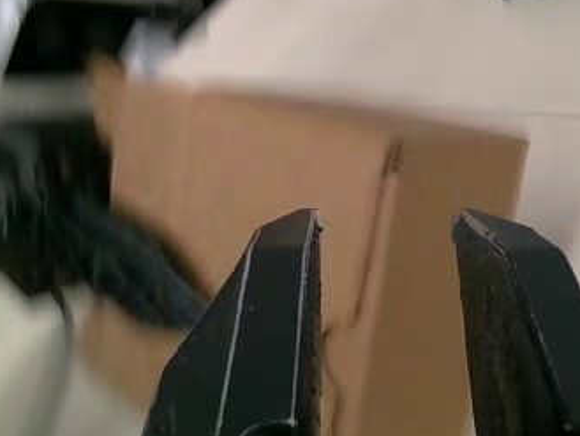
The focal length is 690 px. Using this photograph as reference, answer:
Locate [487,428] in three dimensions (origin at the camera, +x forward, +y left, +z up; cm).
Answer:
(7.8, -2.3, -2.4)

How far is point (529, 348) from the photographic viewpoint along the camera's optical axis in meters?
0.066

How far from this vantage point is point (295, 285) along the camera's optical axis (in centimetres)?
7.3

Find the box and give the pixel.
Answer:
[260, 189]

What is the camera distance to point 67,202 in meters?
0.209

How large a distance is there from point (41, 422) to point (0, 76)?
32.7 cm

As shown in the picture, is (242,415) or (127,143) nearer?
(242,415)

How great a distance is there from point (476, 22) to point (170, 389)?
0.435m

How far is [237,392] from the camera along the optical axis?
2.49 inches

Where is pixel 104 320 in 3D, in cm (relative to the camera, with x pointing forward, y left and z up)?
(21.3, 5.5, -3.0)

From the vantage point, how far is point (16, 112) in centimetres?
19.8

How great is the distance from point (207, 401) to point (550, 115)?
32.6 centimetres

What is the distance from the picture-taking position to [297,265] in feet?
0.250

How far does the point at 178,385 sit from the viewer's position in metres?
0.065

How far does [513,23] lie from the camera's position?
42.3 centimetres

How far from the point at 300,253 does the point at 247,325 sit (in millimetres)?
12
